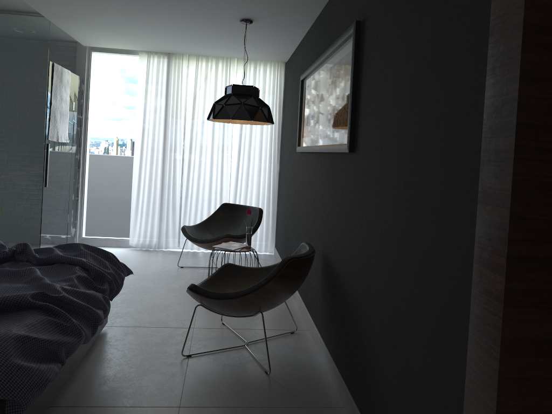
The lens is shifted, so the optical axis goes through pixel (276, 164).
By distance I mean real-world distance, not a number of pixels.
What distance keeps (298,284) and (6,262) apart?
1.82 metres

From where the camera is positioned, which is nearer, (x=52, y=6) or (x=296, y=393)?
(x=296, y=393)

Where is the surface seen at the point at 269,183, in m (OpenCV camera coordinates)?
(-0.09, 0.25, 6.13)

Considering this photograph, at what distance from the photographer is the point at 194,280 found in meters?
4.75

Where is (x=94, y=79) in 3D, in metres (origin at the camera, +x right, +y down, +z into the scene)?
(-2.29, -1.08, 6.02)

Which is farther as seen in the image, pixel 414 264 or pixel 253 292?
pixel 253 292

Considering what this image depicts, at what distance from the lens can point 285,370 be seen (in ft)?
9.46

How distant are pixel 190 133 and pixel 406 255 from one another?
4.57 metres

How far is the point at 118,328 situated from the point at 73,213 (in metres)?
2.84

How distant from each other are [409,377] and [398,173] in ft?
2.50

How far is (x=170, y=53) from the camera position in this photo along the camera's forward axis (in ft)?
19.6

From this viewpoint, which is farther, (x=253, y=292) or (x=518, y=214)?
(x=253, y=292)

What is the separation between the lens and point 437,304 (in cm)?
153

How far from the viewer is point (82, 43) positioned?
569cm

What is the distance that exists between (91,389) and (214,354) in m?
0.78

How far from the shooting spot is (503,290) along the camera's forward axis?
0.82 meters

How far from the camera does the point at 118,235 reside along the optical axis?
241 inches

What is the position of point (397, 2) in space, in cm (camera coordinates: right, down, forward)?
(53, -70, 207)

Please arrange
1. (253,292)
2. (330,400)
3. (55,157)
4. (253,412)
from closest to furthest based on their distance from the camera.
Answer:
(253,412) < (330,400) < (253,292) < (55,157)

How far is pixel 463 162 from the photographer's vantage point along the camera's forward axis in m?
1.42

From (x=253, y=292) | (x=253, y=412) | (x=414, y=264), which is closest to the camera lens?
(x=414, y=264)

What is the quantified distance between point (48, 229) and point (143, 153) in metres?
1.46

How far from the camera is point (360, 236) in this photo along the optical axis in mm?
2421
